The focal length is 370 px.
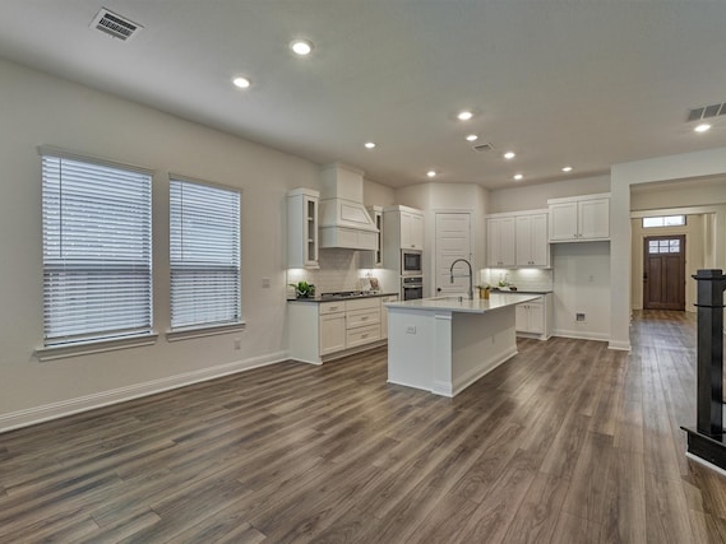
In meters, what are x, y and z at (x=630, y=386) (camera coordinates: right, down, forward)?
(2.96, 1.27, 4.12)

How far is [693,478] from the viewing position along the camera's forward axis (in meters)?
2.31

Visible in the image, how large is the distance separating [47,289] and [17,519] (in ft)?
6.59

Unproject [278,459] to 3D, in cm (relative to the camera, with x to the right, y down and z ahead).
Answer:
(-59, 131, 260)

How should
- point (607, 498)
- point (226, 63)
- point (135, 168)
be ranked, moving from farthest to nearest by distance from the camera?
point (135, 168) > point (226, 63) > point (607, 498)

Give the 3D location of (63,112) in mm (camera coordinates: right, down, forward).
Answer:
(-2747, -1462, 3423)

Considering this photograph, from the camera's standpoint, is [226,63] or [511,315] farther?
[511,315]

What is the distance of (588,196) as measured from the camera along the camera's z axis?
258 inches

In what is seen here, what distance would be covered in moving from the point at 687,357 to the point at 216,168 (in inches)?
278

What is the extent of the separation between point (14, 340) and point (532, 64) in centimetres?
495

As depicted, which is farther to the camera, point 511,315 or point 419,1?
point 511,315

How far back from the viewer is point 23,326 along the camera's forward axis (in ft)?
10.5

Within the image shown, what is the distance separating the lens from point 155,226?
4.05 meters

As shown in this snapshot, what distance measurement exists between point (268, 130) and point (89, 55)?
6.23 feet

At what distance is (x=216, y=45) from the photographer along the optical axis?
289cm

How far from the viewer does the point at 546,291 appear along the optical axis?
727 cm

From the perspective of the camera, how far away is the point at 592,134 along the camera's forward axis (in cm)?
476

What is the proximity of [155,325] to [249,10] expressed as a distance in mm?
3155

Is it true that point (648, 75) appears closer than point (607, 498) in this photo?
No

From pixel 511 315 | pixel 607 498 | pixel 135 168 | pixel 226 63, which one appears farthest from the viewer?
pixel 511 315

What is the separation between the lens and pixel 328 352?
5.22 metres

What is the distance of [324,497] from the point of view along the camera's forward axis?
2.16 metres

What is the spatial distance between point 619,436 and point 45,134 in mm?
5449
